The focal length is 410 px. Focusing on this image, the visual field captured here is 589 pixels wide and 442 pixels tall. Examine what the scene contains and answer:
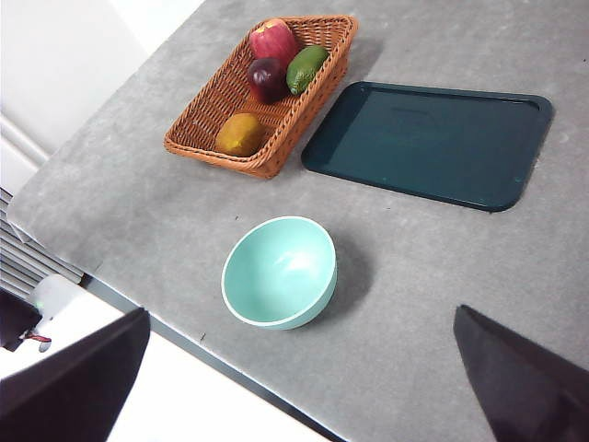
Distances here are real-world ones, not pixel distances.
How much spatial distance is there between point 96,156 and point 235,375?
0.52m

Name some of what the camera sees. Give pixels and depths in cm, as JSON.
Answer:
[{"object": "worktop", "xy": [433, 275], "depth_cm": 40.6}, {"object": "bowl", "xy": [279, 272], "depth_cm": 45.7}, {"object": "red apple", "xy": [273, 38], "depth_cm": 61.7}, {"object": "wicker basket", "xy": [275, 100], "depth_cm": 62.7}]

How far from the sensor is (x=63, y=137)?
1.43 metres

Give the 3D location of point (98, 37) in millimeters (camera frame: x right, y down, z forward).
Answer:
(-688, -620, 1414)

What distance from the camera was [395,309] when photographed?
0.40 m

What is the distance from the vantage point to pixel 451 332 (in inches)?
14.57

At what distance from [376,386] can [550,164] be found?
286 mm

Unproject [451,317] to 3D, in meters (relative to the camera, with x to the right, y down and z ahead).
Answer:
(0.135, 0.088, 0.377)

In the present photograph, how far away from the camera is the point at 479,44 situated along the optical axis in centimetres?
56.7

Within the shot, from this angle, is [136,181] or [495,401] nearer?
[495,401]

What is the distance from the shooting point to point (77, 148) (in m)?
0.78

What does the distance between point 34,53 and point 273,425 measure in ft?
4.58

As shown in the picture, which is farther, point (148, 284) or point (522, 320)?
point (148, 284)

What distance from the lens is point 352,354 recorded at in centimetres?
38.9

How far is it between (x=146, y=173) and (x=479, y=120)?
491mm

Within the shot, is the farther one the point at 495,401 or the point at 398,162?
the point at 398,162

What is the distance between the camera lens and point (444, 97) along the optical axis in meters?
0.53

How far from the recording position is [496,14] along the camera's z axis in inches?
23.24
